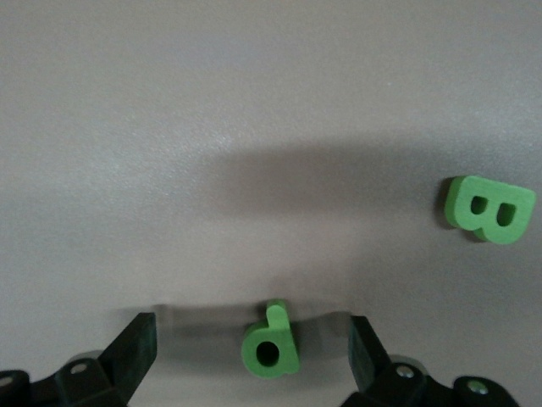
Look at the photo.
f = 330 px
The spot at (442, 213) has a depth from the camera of 14 centimeters.
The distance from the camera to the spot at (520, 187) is 13 centimeters.
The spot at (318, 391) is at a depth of 15 centimeters.
